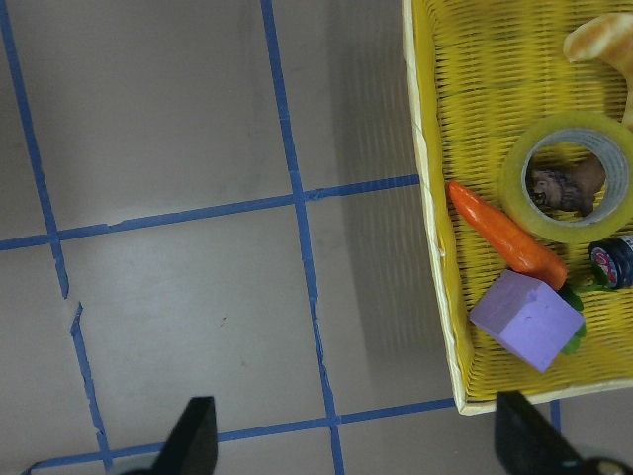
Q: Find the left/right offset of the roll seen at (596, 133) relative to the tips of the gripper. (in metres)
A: right: 0.214 m
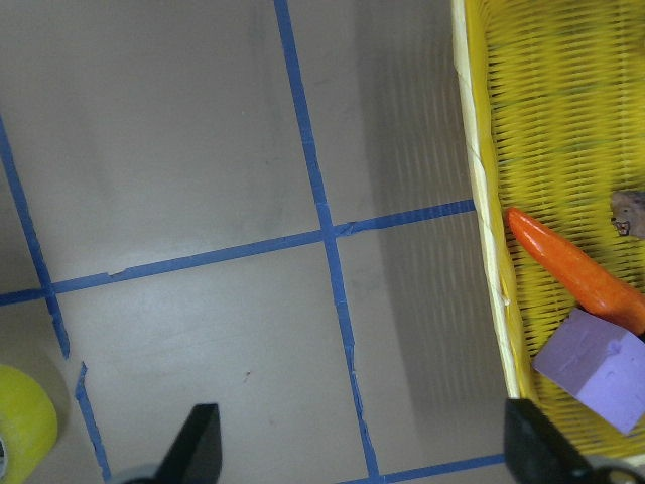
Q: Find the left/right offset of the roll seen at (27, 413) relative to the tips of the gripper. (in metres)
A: left: 0.263 m
